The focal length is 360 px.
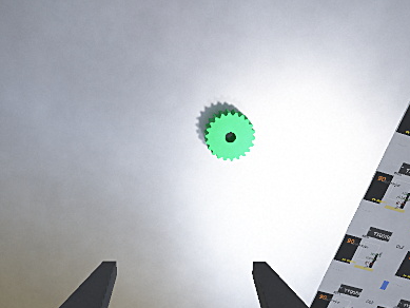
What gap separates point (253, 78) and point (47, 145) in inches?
8.55

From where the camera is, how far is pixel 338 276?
4.896 ft

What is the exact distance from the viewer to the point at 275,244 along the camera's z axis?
409mm

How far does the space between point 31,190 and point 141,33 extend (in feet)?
0.65

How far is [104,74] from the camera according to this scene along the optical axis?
1.107 ft

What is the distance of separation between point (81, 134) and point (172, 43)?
127 mm

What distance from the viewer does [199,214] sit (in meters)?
0.39

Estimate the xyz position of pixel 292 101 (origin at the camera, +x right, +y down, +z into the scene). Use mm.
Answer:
(87, -52, 360)

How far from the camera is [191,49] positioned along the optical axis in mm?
337

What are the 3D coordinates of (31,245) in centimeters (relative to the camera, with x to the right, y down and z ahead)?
(-19.3, 10.1, 38.7)

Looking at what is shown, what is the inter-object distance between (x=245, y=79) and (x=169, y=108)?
80 millimetres

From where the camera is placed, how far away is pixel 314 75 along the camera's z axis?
0.35 meters

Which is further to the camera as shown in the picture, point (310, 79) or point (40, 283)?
point (40, 283)

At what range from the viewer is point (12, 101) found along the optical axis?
338 mm

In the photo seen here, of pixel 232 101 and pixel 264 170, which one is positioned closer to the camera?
pixel 232 101

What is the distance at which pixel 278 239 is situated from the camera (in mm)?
408

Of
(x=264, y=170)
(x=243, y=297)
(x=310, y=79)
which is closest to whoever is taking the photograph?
(x=310, y=79)

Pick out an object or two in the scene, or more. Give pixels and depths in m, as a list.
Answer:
- gear (235, 140): 0.348 m
